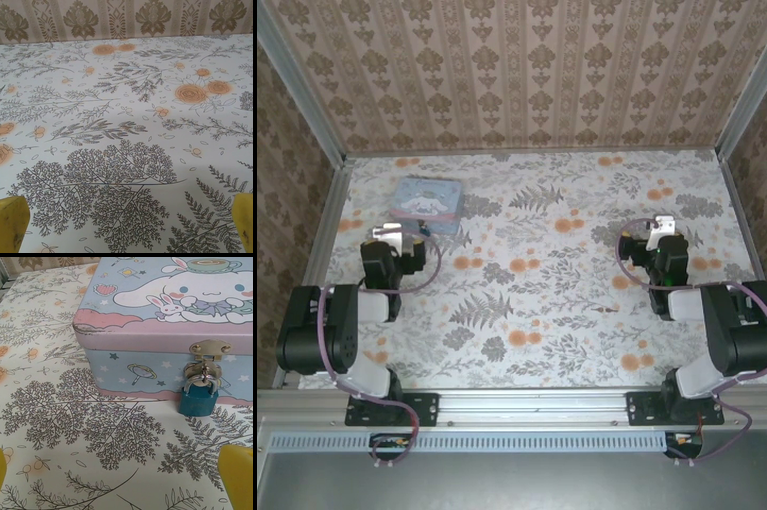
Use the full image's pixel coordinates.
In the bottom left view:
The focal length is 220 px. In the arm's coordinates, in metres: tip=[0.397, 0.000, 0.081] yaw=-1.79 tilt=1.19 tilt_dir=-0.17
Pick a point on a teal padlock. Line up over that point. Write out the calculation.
Teal padlock: at (198, 396)
Going straight down, the gripper lands at: (125, 494)
Gap right in the image ≈ 0.058 m
Gap up in the image ≈ 0.052 m
Image right, in the arm's axes = (cos(yaw), sin(yaw)) = (cos(-1.79), sin(-1.79)) = (-0.217, -0.976)
Image up, in the arm's axes = (-sin(yaw), cos(yaw)) = (0.976, -0.217)
Move = gap right * image right + gap up * image up = 0.058 * (-0.217, -0.976) + 0.052 * (0.976, -0.217) = (0.038, -0.068) m
Goal = tip + move = (0.397, 0.000) + (0.038, -0.068) = (0.435, -0.068) m
Length of the move = sqrt(0.038^2 + (-0.068)^2) = 0.078 m
Already lined up (within 0.02 m)? 0.078 >= 0.02, so no
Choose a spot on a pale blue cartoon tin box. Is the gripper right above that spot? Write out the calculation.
Pale blue cartoon tin box: at (188, 305)
Going straight down, the gripper lands at: (125, 494)
Gap right in the image ≈ 0.053 m
Gap up in the image ≈ 0.088 m
Image right, in the arm's axes = (cos(yaw), sin(yaw)) = (cos(-1.79), sin(-1.79)) = (-0.217, -0.976)
Image up, in the arm's axes = (-sin(yaw), cos(yaw)) = (0.976, -0.217)
Move = gap right * image right + gap up * image up = 0.053 * (-0.217, -0.976) + 0.088 * (0.976, -0.217) = (0.074, -0.071) m
Goal = tip + move = (0.397, 0.000) + (0.074, -0.071) = (0.471, -0.071) m
Length of the move = sqrt(0.074^2 + (-0.071)^2) = 0.103 m
Lined up (within 0.02 m)? 0.103 >= 0.02, so no
